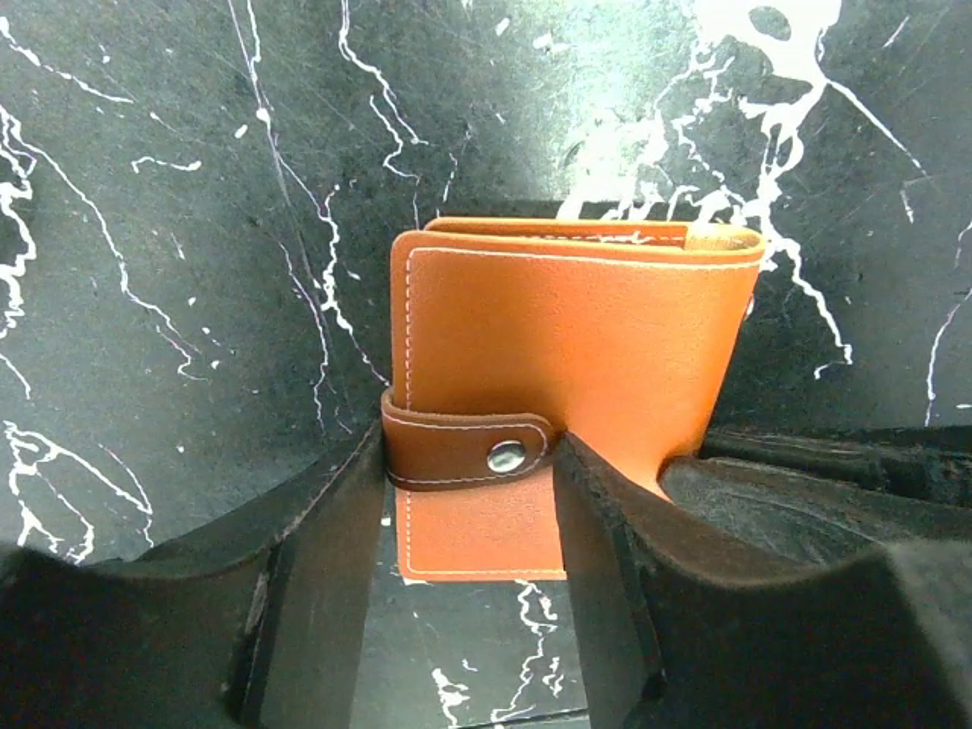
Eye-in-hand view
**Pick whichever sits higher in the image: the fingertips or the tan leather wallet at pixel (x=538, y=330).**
In the image, the tan leather wallet at pixel (x=538, y=330) appears higher than the fingertips.

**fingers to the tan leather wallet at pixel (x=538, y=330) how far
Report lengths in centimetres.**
About 4.0 cm straight-line.

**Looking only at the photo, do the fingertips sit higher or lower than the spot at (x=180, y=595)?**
In the photo, the fingertips appear higher than the spot at (x=180, y=595).

